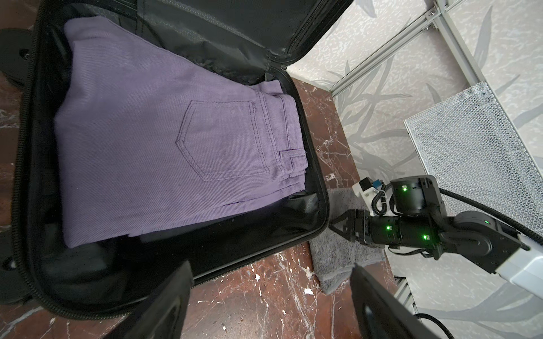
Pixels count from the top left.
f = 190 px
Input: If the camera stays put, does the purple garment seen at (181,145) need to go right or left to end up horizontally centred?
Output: right
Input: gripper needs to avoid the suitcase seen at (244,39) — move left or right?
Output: right
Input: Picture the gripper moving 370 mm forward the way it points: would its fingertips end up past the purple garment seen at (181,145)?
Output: yep
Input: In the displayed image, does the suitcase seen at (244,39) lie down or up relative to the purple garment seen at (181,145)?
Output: up
